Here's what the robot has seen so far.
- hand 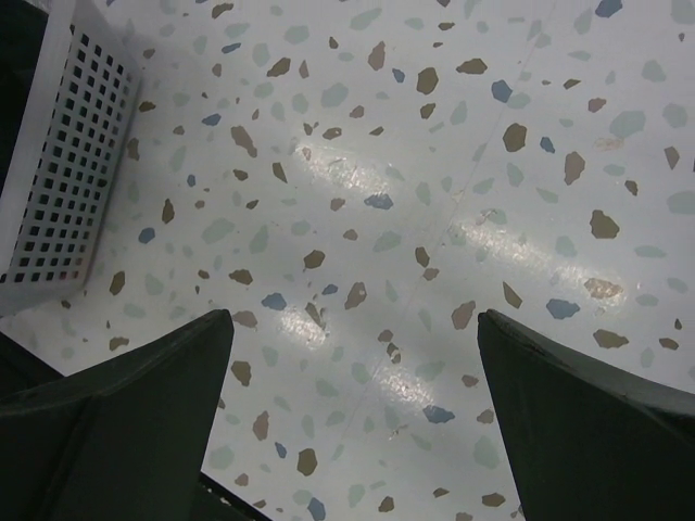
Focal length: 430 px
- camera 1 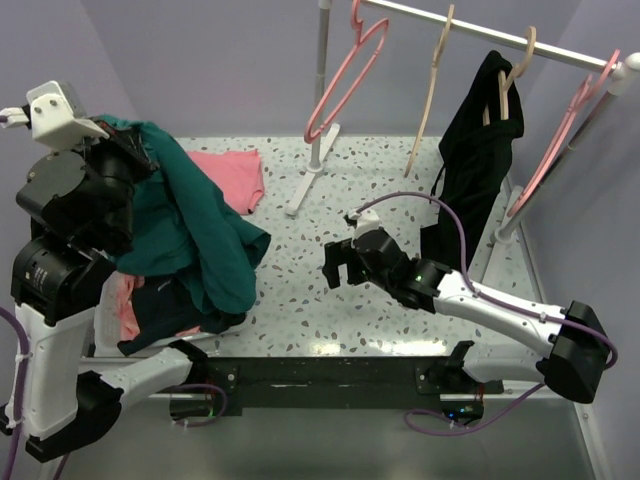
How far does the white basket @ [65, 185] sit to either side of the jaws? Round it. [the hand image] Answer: Left: 20 centimetres
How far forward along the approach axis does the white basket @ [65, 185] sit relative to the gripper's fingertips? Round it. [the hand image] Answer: 14 centimetres
